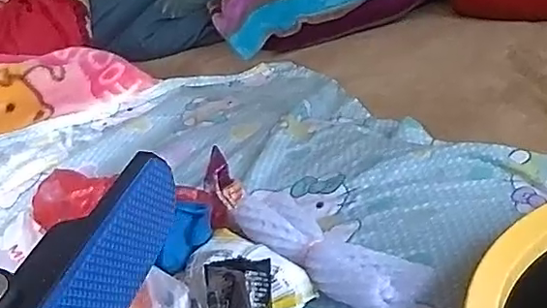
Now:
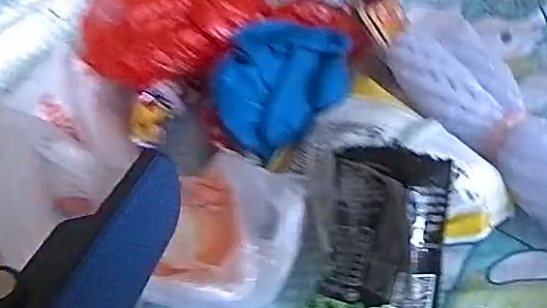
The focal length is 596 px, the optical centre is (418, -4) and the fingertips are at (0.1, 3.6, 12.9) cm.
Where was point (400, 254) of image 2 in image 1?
out of view
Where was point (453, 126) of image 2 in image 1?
[275, 249]
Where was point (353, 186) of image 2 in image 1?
[216, 281]
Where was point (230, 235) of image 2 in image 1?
[147, 305]
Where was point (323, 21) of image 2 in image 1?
[193, 198]
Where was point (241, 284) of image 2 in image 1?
out of view
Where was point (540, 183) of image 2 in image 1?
[329, 272]
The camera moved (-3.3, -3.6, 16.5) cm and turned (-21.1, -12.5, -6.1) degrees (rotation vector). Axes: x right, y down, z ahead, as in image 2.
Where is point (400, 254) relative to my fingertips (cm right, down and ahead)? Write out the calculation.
Same point in image 1: out of view, so can't triangulate
Estimated depth ≈ 18.6 cm
Right of the camera ≈ -0.6 cm
Down from the camera ≈ 8.6 cm
Offset = (right, down, depth) - fingertips = (-0.6, 8.6, 18.6) - (0.1, 3.6, 12.9) = (-0.7, 5.0, 5.7) cm
Would closing now pinch that exact spot? no
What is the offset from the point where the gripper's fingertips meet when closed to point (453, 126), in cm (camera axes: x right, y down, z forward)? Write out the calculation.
Same point in image 1: (275, 249)
Lens distortion: too large to triangulate
Estimated depth ≈ 24.6 cm
Right of the camera = (x - centre x) · depth / focal length = (453 - 418) · 24.6 / 596 = 1.4 cm
Down from the camera = (y - centre y) · depth / focal length = (126 - (-4)) · 24.6 / 596 = 5.4 cm
Offset = (right, down, depth) - fingertips = (1.4, 5.4, 24.6) - (0.1, 3.6, 12.9) = (1.3, 1.8, 11.7) cm
Would closing now pinch that exact spot? no
